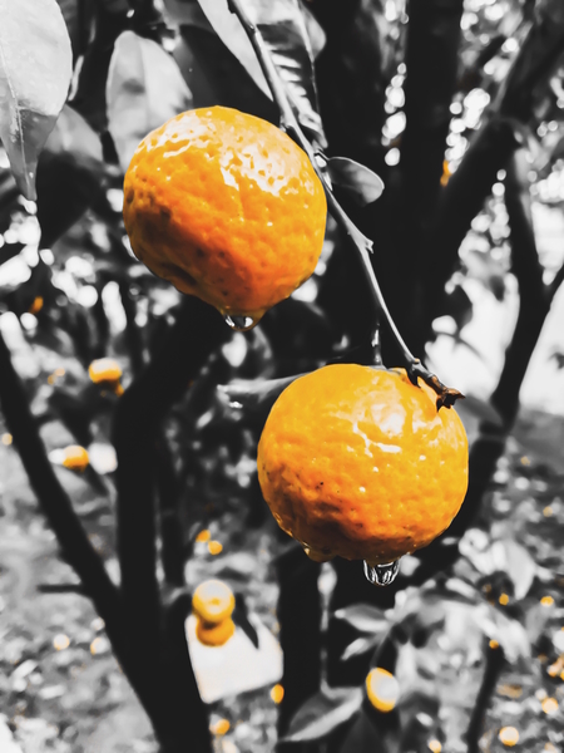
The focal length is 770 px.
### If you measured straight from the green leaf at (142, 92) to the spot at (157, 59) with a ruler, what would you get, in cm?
1.5 cm

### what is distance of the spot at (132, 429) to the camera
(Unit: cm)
54.6 cm

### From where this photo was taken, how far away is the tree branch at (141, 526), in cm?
61.4 cm

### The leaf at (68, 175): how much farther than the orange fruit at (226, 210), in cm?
5.5 cm

